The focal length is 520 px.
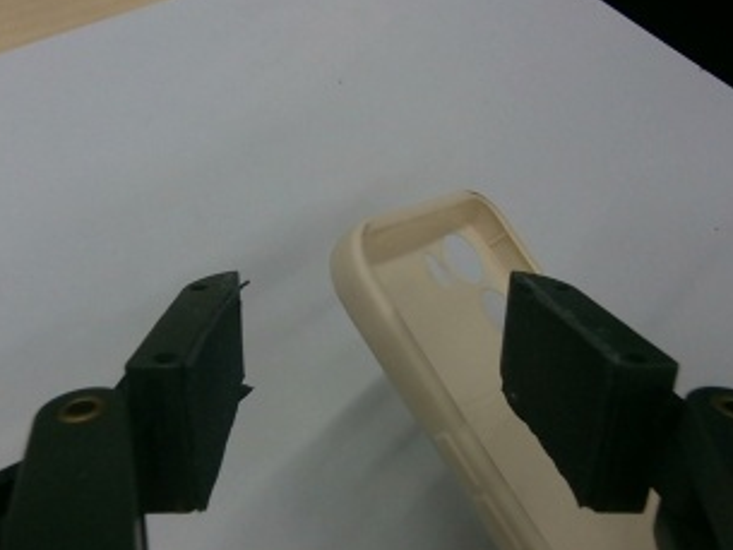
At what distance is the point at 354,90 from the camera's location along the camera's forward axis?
1.024 feet

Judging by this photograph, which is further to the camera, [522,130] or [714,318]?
[522,130]

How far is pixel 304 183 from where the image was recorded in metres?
0.269

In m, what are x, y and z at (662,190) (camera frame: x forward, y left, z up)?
(0.325, -0.178, 0.051)

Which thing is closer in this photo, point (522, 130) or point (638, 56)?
point (522, 130)

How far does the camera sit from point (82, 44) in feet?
0.928

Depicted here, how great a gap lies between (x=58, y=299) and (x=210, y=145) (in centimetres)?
10.8

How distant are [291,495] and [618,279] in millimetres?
202

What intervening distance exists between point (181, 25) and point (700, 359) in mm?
342

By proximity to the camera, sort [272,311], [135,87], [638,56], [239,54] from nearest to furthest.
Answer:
1. [272,311]
2. [135,87]
3. [239,54]
4. [638,56]

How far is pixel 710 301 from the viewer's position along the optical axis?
29.1 cm

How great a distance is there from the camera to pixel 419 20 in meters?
0.358

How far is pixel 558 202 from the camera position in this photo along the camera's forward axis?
303 mm

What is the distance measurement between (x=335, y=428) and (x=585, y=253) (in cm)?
16.8

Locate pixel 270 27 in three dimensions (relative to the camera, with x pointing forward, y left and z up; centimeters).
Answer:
(32.4, 6.1, 15.6)

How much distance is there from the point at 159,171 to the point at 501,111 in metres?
0.208

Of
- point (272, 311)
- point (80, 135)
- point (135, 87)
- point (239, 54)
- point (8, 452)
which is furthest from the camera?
point (239, 54)

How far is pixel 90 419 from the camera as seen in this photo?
0.061 metres

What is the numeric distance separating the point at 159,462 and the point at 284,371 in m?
0.151

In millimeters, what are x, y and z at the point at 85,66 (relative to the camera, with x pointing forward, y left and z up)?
(275, 155, 115)

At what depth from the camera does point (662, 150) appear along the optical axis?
1.125ft

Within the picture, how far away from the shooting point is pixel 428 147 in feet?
0.990

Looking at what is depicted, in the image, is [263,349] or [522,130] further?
[522,130]
